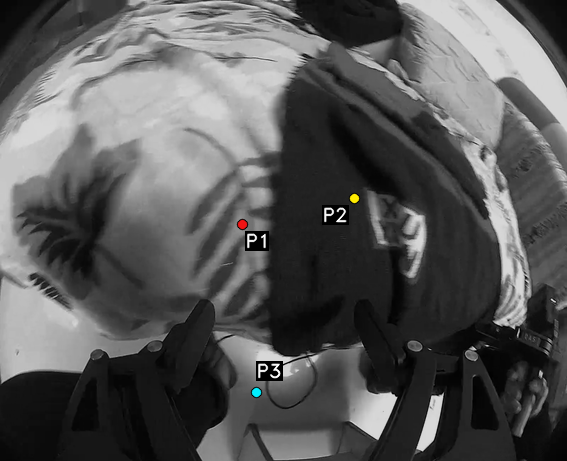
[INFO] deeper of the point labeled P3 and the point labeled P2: the point labeled P3
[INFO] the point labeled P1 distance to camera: 11.5 centimeters
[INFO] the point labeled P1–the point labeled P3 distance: 48.4 centimeters
